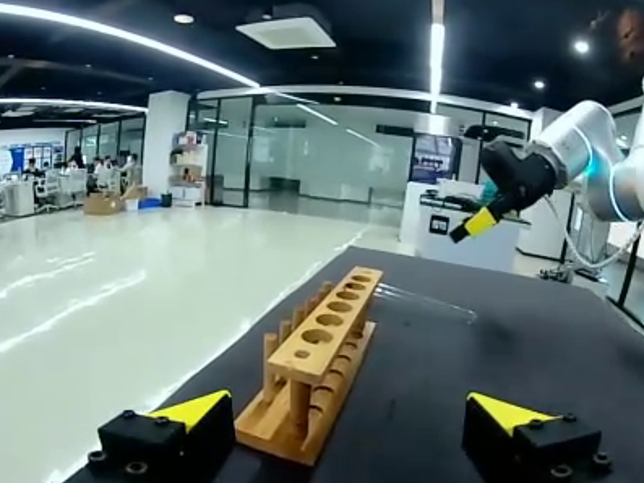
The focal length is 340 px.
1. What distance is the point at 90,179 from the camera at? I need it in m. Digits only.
5.83
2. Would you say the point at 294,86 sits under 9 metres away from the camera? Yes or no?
Yes
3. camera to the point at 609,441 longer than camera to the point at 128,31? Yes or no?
No
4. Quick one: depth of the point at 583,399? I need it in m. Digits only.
0.27
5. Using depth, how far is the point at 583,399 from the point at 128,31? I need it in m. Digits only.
4.94
